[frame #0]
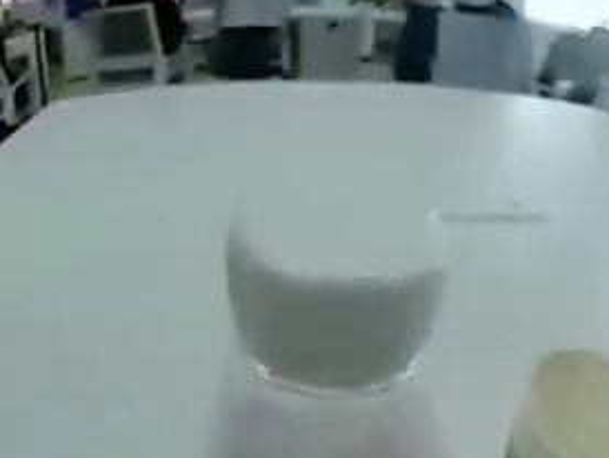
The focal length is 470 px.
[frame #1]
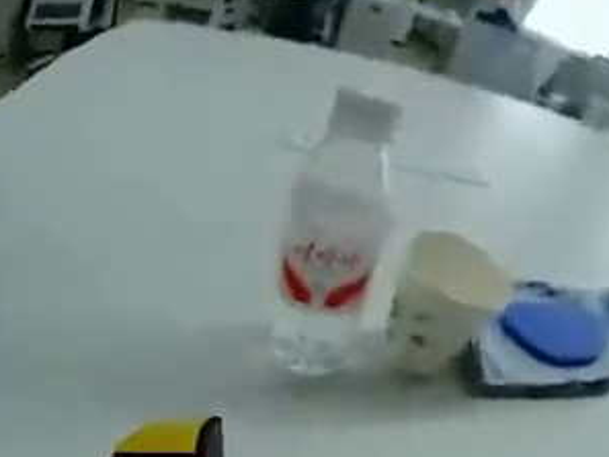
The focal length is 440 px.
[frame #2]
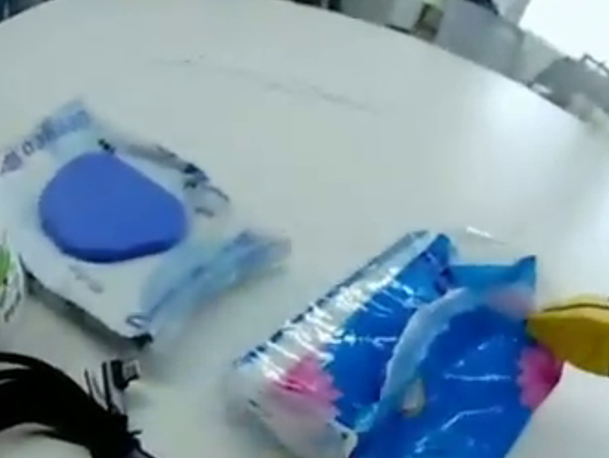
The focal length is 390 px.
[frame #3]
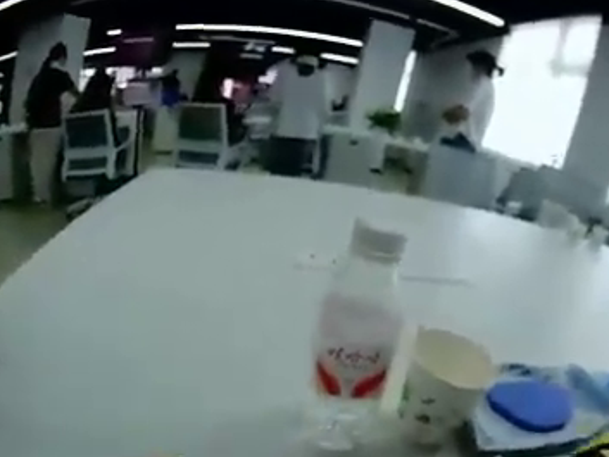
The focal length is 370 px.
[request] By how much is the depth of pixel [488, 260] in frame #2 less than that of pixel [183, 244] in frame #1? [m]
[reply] 0.182 metres
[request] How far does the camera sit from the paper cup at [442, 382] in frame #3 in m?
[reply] 0.220 metres
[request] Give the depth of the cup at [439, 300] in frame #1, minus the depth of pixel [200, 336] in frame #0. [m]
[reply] -0.061 metres
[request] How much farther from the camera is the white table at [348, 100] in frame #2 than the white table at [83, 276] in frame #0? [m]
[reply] 0.080 metres
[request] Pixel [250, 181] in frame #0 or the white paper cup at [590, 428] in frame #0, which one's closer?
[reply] the white paper cup at [590, 428] in frame #0
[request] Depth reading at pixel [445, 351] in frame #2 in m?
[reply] 0.145 metres
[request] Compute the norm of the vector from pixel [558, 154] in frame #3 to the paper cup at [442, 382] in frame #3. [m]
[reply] 3.460 metres
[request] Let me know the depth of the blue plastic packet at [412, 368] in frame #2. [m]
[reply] 0.134 metres
